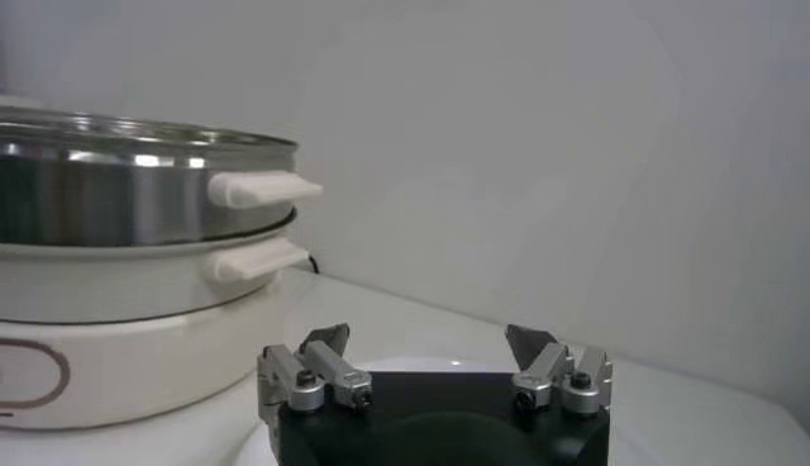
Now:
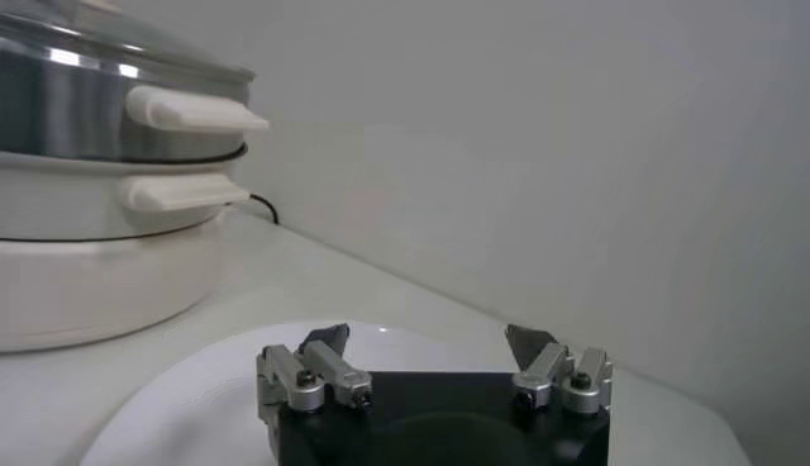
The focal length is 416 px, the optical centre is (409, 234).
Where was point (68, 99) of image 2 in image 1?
[160, 194]
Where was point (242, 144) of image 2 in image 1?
[292, 208]
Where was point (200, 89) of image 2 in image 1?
[260, 166]
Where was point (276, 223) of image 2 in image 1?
[317, 272]
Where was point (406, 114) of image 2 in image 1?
[431, 156]
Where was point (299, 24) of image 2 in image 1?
[320, 87]
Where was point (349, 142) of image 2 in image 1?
[379, 188]
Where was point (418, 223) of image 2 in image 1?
[454, 256]
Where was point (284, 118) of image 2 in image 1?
[314, 173]
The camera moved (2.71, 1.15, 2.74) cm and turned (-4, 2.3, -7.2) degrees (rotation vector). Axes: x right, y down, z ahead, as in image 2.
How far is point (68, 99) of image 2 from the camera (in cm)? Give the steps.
Match in image 1: (160, 194)
Lens distortion: small
Without the rotation = (160, 194) rotated by (4, -2.3, 7.2) degrees = (143, 130)
Disparity in x = 143 - 68 = 75 px
Pixels from centre = 143 - 409 = -266 px
Depth = (focal length * move right - pixels from centre * move ahead) / disparity = (416 * 2.71 - (-266) * 2.74) / 75 = (1127.36 - (-728.84)) / 75 = 1856.2 / 75 = 24.7 cm
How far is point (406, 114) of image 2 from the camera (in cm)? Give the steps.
Match in image 1: (431, 156)
Lens distortion: small
Without the rotation = (431, 156) rotated by (4, -2.3, 7.2) degrees = (426, 128)
Disparity in x = 426 - 406 = 20 px
Pixels from centre = 426 - 409 = 17 px
Depth = (focal length * move right - pixels from centre * move ahead) / disparity = (416 * 2.71 - 17 * 2.74) / 20 = (1127.36 - 46.58) / 20 = 1080.78 / 20 = 54.0 cm
